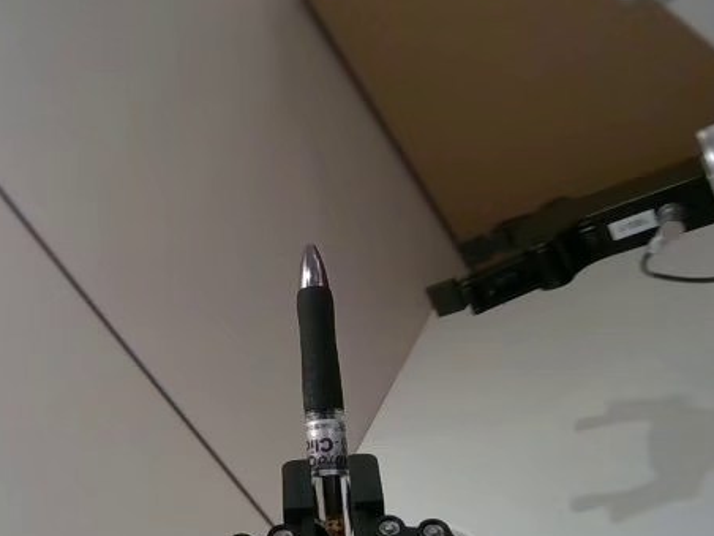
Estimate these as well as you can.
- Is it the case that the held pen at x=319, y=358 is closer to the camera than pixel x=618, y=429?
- yes
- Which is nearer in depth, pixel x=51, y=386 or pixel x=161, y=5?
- pixel x=51, y=386
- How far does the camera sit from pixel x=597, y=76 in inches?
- approx. 29.3in
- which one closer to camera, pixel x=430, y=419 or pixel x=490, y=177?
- pixel x=430, y=419
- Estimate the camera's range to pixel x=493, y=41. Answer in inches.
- approx. 30.4in
